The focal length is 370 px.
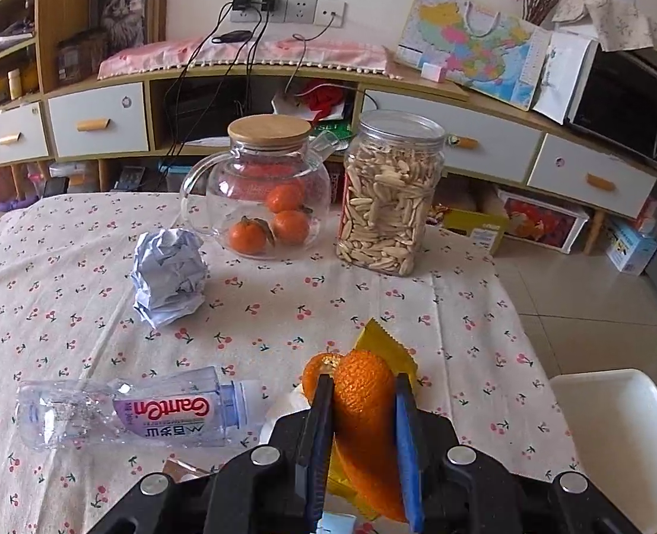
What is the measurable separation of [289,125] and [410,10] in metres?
0.84

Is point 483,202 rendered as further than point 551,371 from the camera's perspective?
Yes

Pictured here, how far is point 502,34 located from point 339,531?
1.17m

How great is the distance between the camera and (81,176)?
3.140 ft

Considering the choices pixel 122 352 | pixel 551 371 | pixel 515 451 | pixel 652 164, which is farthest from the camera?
pixel 652 164

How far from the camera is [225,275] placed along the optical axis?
0.36 m

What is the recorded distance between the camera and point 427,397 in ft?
0.89

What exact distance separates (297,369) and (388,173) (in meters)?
0.19

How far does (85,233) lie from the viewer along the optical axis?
39.4cm

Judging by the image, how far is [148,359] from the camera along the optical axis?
0.905 ft

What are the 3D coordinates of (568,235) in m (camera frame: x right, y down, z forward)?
(0.786, -0.120, 1.017)

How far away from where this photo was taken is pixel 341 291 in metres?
0.35

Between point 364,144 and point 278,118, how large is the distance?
11.2cm

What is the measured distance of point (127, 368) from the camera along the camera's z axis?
0.27m

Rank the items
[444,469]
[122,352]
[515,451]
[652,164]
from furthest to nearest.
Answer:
[652,164], [122,352], [515,451], [444,469]

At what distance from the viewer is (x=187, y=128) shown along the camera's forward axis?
890 mm

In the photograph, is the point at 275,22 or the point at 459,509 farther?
the point at 275,22

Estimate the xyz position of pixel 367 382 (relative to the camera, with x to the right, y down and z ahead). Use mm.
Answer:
(12, 35, 108)

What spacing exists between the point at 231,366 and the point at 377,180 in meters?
0.20

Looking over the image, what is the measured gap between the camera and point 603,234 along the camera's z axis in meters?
1.11

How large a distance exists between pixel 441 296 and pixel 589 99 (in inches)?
30.29

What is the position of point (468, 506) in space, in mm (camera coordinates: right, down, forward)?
(28, 50, 60)

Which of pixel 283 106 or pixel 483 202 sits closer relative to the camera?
pixel 283 106
